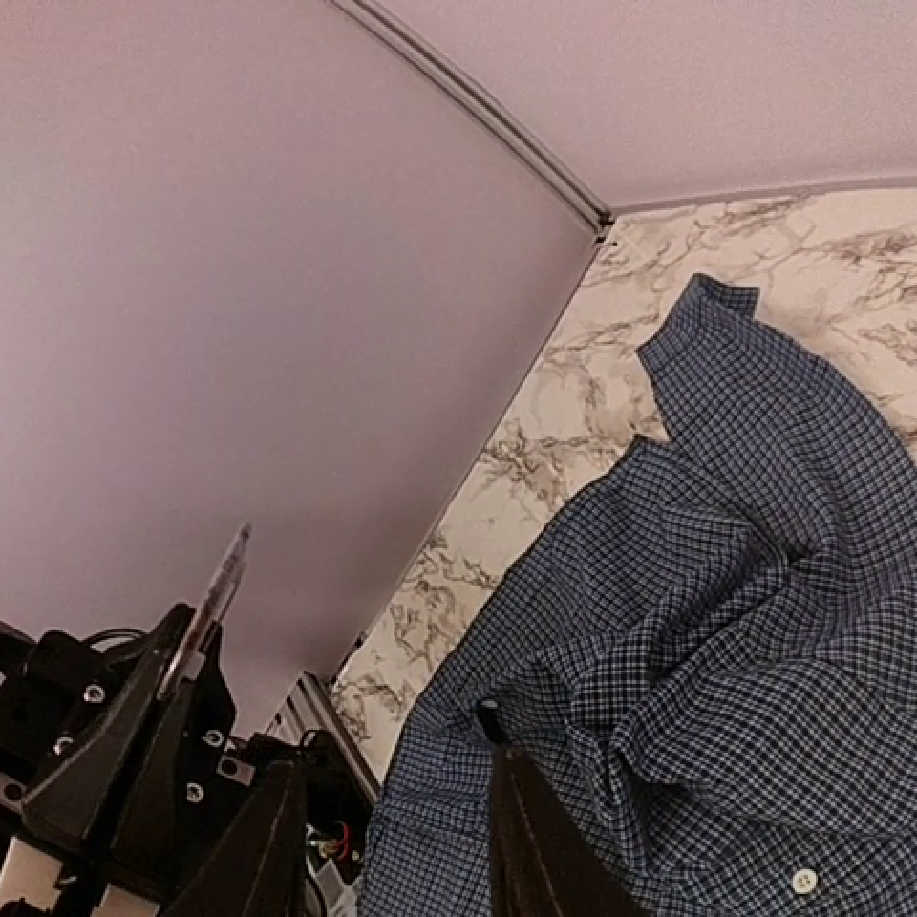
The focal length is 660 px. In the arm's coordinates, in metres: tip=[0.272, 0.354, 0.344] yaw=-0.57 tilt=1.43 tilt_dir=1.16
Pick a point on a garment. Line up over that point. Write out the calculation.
Garment: at (723, 650)
Where the gripper would land: (847, 874)
Gap right in the image ≈ -0.012 m
Gap up in the image ≈ 0.129 m
Image right, in the arm's axes = (cos(yaw), sin(yaw)) = (cos(-0.57), sin(-0.57)) = (0.842, -0.540)
Image up, in the arm's axes = (-sin(yaw), cos(yaw)) = (0.540, 0.842)
Move = gap right × image right + gap up × image up = -0.012 × (0.842, -0.540) + 0.129 × (0.540, 0.842) = (0.060, 0.115) m
Goal = tip + move = (0.272, 0.354) + (0.060, 0.115) = (0.332, 0.469) m
Distance to move = √(0.060² + 0.115²) = 0.130 m
Lined up before the move (within 0.02 m)? 0.130 ≥ 0.02, so no
